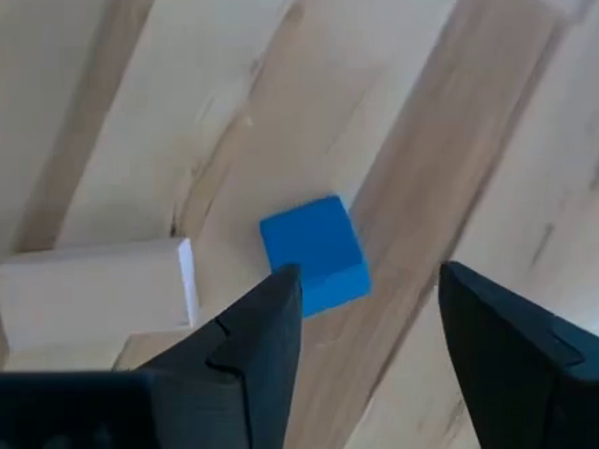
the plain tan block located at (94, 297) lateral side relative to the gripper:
left
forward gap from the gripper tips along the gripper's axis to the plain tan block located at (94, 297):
4.0 cm
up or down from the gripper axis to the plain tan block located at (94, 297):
down
